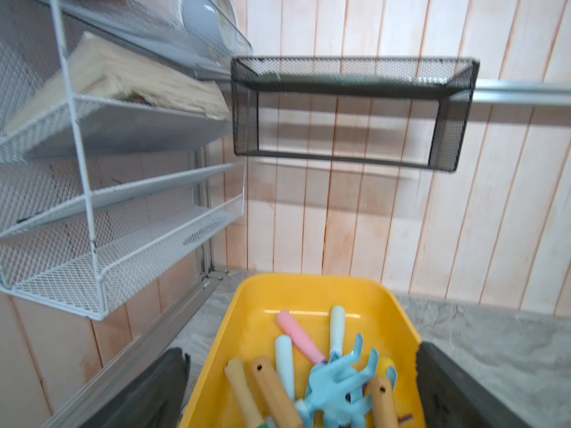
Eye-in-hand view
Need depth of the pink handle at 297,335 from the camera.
Roughly 0.359 metres

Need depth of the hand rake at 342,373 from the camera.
Roughly 0.294 metres

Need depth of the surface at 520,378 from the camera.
Roughly 0.308 metres

